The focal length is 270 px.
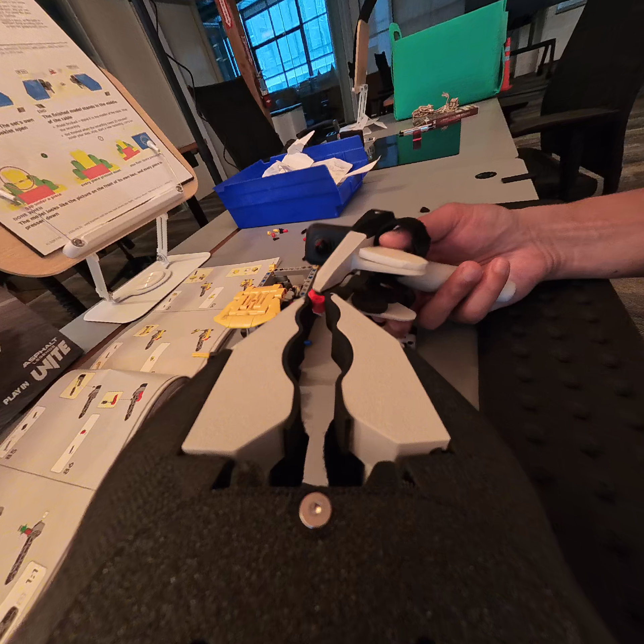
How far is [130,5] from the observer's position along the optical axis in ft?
11.407

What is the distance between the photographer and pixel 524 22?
4.385m

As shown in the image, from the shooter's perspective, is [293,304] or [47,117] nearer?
[293,304]

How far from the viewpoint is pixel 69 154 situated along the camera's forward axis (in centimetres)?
38.4

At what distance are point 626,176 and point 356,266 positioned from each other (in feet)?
8.336

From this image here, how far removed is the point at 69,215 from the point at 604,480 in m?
0.581

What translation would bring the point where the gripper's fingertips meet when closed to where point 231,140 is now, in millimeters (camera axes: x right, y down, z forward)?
(-428, -844, 1126)

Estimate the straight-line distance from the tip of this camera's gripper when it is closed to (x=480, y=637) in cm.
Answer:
13.1

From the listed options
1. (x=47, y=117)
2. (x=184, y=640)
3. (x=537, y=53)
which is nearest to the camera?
(x=184, y=640)

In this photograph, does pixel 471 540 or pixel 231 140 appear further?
pixel 231 140

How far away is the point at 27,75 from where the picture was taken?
1.212ft

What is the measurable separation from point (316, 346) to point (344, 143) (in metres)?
0.554

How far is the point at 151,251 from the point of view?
8.856 feet

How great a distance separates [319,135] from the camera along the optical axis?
4.820 feet

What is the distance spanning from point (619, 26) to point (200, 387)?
1400 millimetres

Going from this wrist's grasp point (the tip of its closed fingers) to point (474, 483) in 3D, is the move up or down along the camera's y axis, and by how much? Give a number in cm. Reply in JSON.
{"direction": "down", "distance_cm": 4.9}

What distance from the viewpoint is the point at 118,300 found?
511 mm

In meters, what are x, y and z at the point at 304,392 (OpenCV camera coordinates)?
(-0.017, 0.065, 0.250)

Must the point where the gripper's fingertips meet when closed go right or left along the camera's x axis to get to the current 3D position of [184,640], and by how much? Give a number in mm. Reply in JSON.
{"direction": "left", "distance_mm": 19}

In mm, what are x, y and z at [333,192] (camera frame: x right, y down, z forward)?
(22, -243, 507)

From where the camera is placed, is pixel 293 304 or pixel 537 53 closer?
pixel 293 304

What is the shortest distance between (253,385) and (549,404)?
18.7 cm

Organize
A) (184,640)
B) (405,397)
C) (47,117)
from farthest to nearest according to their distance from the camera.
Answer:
(47,117)
(405,397)
(184,640)

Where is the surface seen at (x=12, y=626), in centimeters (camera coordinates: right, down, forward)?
(-19.4, 19.0, 16.9)

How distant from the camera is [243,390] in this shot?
79mm

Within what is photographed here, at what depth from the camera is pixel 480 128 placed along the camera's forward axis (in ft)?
2.544

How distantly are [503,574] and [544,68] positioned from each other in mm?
7642
